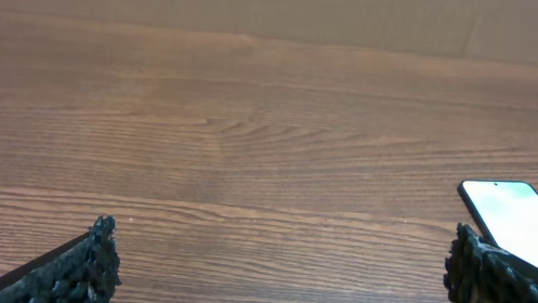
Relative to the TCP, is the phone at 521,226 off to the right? yes
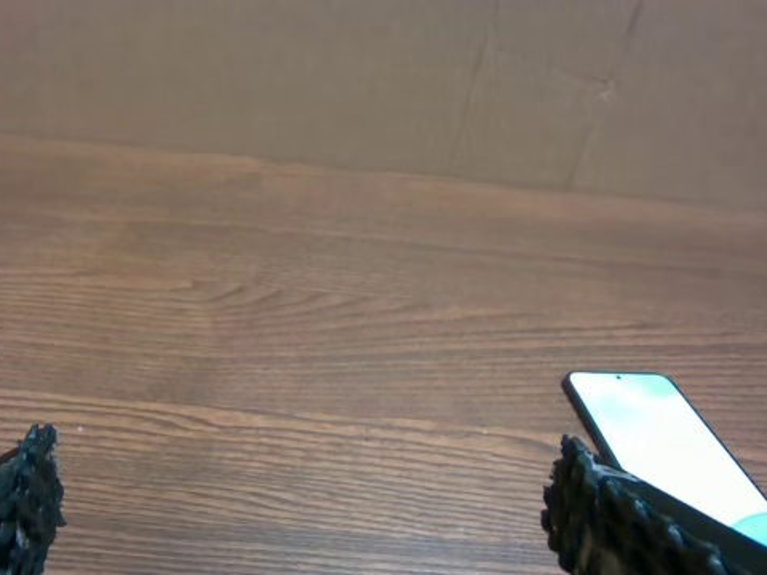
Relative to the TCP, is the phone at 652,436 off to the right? yes
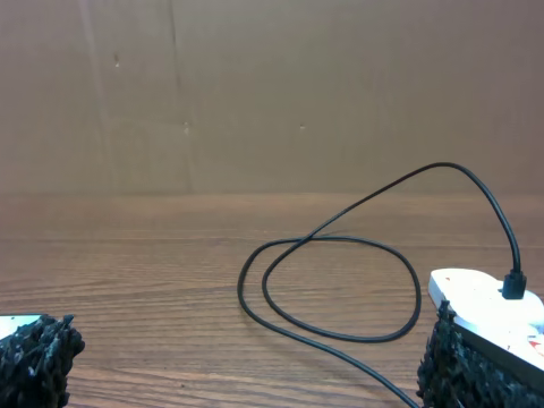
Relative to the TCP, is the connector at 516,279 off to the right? yes
